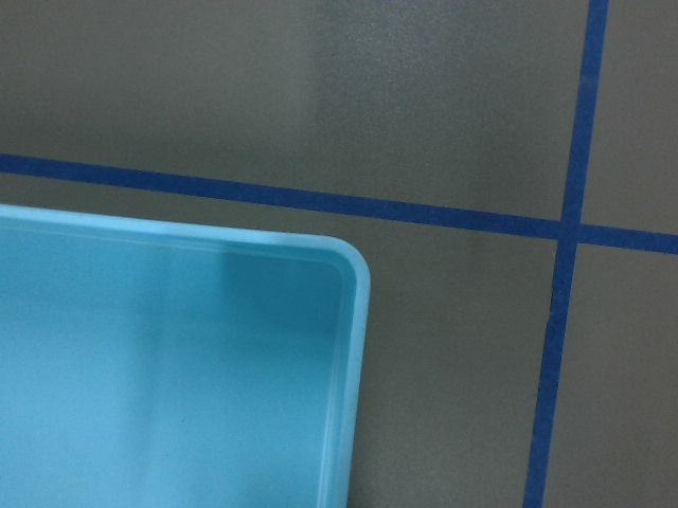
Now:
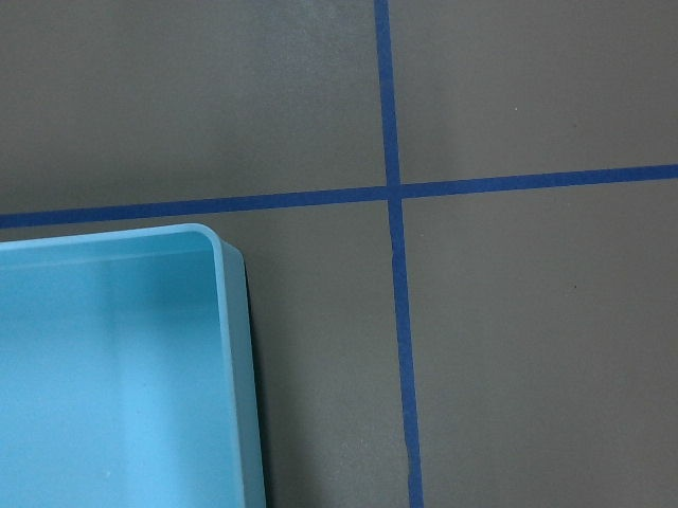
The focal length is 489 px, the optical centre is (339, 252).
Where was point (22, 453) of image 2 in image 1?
[8, 473]
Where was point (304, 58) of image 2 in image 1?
[482, 27]
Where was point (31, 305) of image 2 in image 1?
[57, 284]
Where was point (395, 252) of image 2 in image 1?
[554, 313]
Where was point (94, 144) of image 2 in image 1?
[180, 89]
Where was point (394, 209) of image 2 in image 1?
[564, 254]
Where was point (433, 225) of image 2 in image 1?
[614, 288]
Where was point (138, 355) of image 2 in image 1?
[182, 378]
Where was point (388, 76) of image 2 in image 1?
[592, 73]
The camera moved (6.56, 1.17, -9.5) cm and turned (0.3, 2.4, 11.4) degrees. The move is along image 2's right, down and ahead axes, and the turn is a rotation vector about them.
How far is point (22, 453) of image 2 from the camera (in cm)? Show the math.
Match in image 1: (8, 473)
Lens distortion: small
Without the rotation = (8, 473) rotated by (-0.3, -2.4, -11.4) degrees = (29, 547)
Shift in y = 547 − 453 = 94 px
Pixels from centre = 547 − 252 = 295 px
Depth = (focal length × move down − pixels from centre × move ahead) ÷ shift = (489 × 1.17 − 295 × (-9.5)) ÷ 94 = (572.13 − (-2802.5)) ÷ 94 = 3374.63 ÷ 94 = 35.9 cm
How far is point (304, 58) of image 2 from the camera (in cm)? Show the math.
Match in image 1: (482, 27)
Lens distortion: small
Without the rotation = (482, 27) rotated by (-0.3, -2.4, -11.4) degrees = (414, 11)
Shift in x = 414 − 304 = 110 px
Pixels from centre = 414 − 339 = 75 px
Depth = (focal length × move right − pixels from centre × move ahead) ÷ shift = (489 × 6.56 − 75 × (-9.5)) ÷ 110 = (3207.84 − (-712.5)) ÷ 110 = 3920.34 ÷ 110 = 35.6 cm
